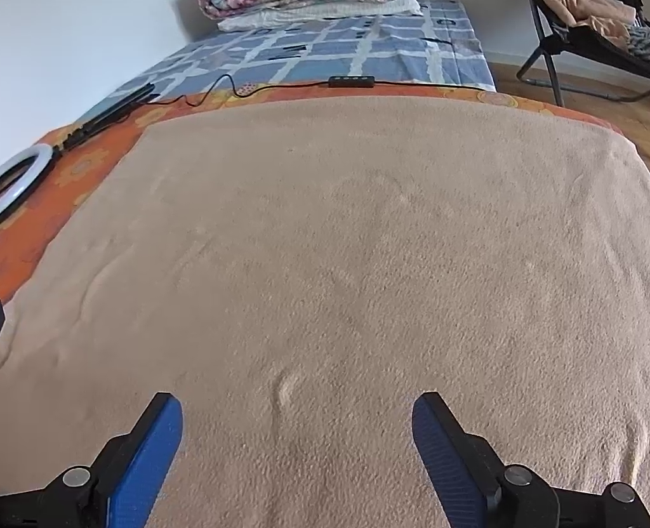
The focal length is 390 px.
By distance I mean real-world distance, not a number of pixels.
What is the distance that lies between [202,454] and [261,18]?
134.1 cm

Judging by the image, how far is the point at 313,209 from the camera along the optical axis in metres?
0.328

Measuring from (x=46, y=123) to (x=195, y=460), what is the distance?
3.169 ft

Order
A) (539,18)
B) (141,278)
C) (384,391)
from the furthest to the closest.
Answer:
(539,18), (141,278), (384,391)

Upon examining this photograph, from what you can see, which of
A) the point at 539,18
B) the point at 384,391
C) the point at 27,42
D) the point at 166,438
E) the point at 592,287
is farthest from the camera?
the point at 539,18

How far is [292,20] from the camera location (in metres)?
1.123

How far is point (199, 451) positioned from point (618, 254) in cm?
34.7

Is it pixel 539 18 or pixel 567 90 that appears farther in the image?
pixel 567 90

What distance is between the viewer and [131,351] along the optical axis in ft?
0.817

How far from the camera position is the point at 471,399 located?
0.199 meters

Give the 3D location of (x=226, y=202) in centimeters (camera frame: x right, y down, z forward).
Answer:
(-9.0, -5.8, 35.3)

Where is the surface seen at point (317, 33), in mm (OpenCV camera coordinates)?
(-10, -641, 951)

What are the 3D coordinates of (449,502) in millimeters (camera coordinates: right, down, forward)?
(31, 55, 76)

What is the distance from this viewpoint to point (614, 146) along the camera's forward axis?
1.211 feet

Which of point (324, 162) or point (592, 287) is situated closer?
point (592, 287)

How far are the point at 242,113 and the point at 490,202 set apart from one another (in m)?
0.337

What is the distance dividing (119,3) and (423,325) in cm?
127.2

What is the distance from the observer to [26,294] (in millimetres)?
311

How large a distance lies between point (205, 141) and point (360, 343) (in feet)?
1.124

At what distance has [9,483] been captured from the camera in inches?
7.01

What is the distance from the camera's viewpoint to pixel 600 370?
0.197 metres

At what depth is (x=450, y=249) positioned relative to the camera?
0.279 m
